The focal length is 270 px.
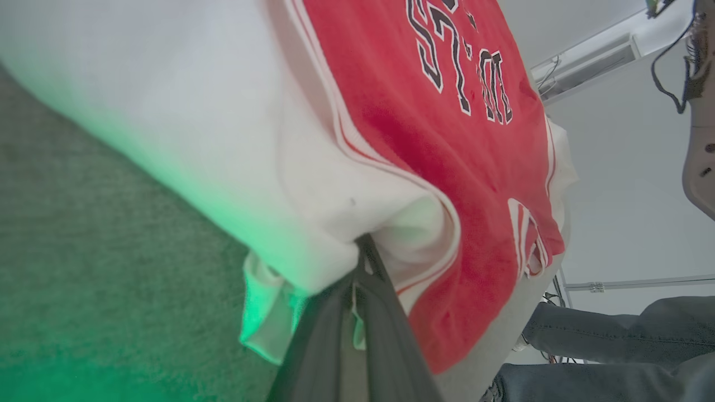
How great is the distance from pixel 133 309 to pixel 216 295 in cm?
1.9

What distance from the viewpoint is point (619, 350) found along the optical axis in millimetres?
676

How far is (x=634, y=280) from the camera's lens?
121.8cm

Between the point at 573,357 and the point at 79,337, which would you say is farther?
the point at 573,357

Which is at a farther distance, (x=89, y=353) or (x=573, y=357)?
(x=573, y=357)

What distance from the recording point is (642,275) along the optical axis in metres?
1.199

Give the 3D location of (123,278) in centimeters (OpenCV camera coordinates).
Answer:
(-5.4, 2.0, 6.3)

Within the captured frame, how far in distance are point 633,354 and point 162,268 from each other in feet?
3.378

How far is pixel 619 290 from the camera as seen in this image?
126.4cm

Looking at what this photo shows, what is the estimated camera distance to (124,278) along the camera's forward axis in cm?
6.3

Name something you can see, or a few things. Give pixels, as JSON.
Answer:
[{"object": "white sleeve cloth", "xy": [251, 168]}]

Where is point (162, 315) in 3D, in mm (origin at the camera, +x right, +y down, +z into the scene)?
(-48, 30, 67)

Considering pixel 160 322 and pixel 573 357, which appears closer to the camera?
pixel 160 322

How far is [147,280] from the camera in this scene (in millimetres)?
66

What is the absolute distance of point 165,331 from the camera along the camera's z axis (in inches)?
2.61

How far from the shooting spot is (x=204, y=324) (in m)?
0.072

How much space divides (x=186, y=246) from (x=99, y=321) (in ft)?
0.076
